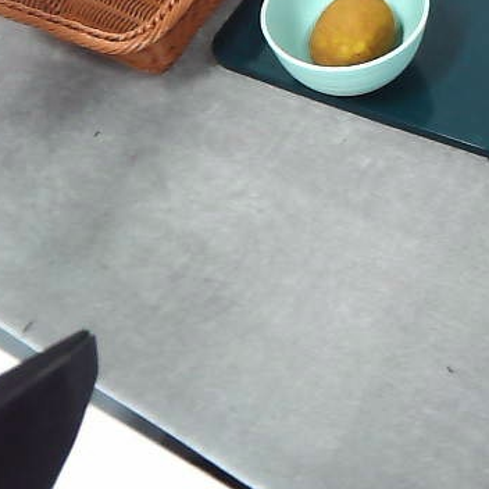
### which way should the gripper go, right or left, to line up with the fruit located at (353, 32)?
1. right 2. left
1

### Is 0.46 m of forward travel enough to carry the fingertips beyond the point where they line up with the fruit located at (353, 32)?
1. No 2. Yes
2

